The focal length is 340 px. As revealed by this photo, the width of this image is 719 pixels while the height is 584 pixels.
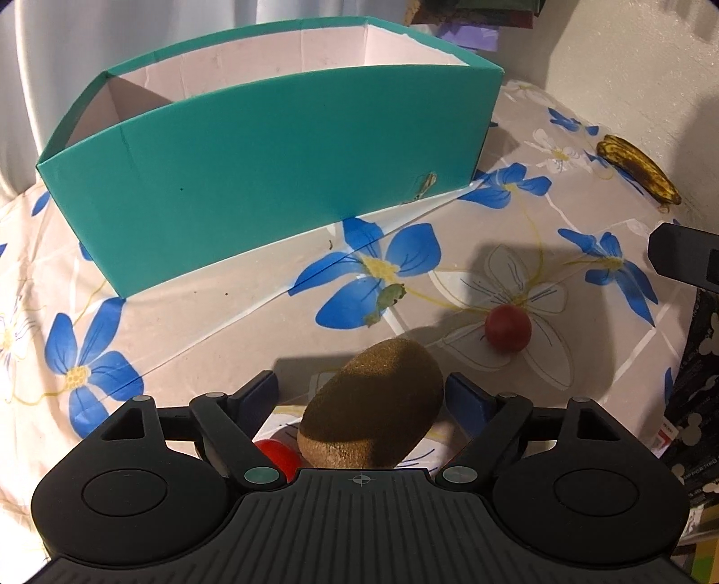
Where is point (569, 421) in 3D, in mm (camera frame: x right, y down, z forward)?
(59, 35, 76)

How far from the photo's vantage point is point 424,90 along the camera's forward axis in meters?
0.166

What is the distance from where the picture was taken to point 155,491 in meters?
0.048

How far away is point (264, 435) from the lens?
0.145 meters

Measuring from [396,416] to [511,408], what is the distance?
0.043m

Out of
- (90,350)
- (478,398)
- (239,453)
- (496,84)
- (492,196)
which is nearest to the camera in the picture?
(239,453)

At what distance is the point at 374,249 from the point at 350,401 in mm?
119

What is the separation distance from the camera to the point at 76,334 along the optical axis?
16.3 centimetres

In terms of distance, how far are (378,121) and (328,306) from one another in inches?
4.32

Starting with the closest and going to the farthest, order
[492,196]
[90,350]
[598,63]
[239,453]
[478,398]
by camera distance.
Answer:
[239,453] → [478,398] → [90,350] → [492,196] → [598,63]

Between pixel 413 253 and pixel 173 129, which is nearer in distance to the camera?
pixel 173 129

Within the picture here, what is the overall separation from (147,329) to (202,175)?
0.096 metres

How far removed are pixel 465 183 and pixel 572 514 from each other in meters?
0.257

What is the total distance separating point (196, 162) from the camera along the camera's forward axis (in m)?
0.141

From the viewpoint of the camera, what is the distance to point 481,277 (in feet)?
0.678

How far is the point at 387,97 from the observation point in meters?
0.161

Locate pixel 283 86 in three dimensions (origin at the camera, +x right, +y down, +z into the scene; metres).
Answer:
(-0.035, -0.097, 0.131)

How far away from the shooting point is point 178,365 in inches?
6.32

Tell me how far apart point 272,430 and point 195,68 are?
32.5cm

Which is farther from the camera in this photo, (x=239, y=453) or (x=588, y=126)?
(x=588, y=126)

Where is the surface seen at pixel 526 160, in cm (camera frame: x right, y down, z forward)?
(17.6, -14.3, 30.2)

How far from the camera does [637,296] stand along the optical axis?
0.676 feet
